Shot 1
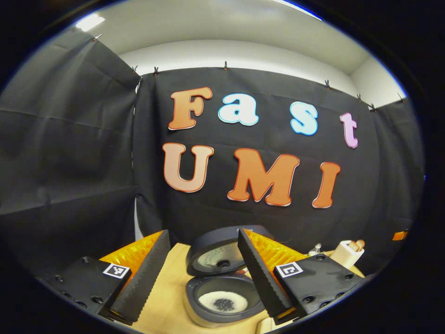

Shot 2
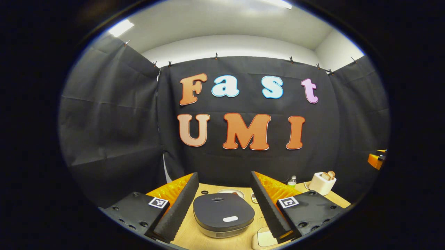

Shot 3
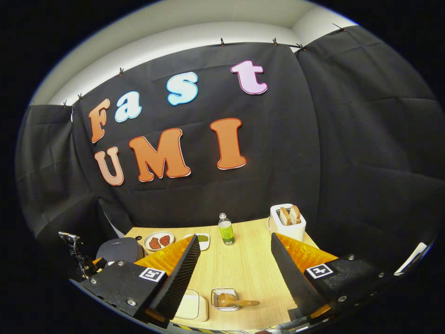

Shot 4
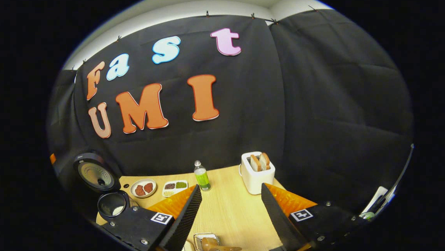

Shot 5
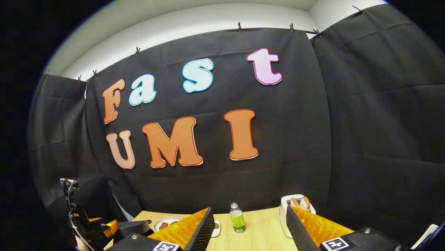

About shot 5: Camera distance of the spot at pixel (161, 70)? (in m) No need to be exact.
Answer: approximately 0.90 m
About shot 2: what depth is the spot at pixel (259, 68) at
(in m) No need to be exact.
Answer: approximately 0.85 m
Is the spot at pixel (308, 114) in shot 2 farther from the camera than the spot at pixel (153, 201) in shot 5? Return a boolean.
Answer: false
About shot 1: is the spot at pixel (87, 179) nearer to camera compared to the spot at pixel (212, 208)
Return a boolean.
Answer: true
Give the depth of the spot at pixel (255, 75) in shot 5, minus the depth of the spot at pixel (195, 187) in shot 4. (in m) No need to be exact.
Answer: 0.70 m
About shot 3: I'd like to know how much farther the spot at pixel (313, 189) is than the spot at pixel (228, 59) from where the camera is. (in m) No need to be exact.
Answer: approximately 0.14 m
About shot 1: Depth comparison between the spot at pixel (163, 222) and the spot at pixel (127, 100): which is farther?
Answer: the spot at pixel (163, 222)
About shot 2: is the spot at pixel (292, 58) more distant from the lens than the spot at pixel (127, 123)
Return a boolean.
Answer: true
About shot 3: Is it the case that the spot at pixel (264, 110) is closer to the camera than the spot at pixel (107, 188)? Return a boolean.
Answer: true
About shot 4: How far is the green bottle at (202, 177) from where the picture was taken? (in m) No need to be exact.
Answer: approximately 0.58 m
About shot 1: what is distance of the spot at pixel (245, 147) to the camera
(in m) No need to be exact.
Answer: approximately 0.81 m
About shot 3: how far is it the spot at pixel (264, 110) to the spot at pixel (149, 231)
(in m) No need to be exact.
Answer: approximately 1.19 m
